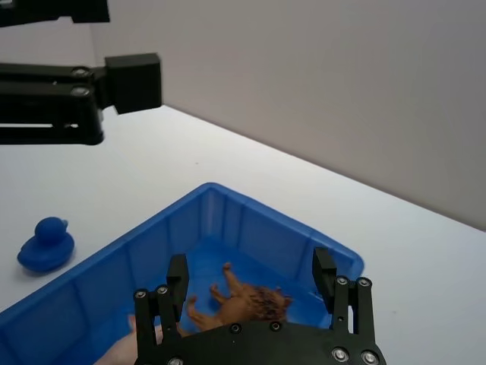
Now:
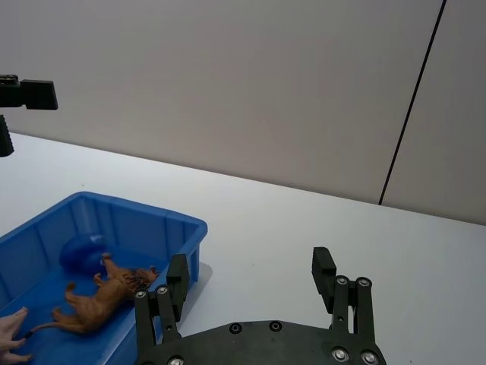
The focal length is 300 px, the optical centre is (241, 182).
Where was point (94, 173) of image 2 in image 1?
[208, 152]
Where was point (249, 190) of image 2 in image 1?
[381, 205]
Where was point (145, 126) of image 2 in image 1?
[267, 108]
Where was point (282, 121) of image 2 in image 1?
[448, 130]
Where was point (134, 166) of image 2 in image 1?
[249, 151]
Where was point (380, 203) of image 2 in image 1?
out of view
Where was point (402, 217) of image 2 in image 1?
out of view
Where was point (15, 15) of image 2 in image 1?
out of view
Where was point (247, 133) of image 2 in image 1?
[392, 136]
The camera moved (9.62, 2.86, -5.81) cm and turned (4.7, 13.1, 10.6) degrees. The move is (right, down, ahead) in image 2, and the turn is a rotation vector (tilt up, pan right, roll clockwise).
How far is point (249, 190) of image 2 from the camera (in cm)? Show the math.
Match in image 1: (381, 205)
Lens distortion: small
Corrected for the turn = (381, 205) rotated by (-4.7, -13.1, -10.6) degrees = (309, 209)
Disparity in x = 309 - 249 = 60 px
Pixels from centre = 309 - 241 = 68 px
Depth = (focal length * move right - pixels from centre * move ahead) / disparity = (300 * 9.62 - 68 * (-5.81)) / 60 = (2886 - (-395.08)) / 60 = 3281.08 / 60 = 54.7 cm
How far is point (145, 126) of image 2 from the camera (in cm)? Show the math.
Match in image 1: (267, 108)
Lens distortion: small
Corrected for the turn = (267, 108) rotated by (-4.7, -13.1, -10.6) degrees = (187, 136)
Disparity in x = 187 - 145 = 42 px
Pixels from centre = 187 - 241 = -54 px
Depth = (focal length * move right - pixels from centre * move ahead) / disparity = (300 * 9.62 - (-54) * (-5.81)) / 42 = (2886 - 313.74) / 42 = 2572.26 / 42 = 61.2 cm
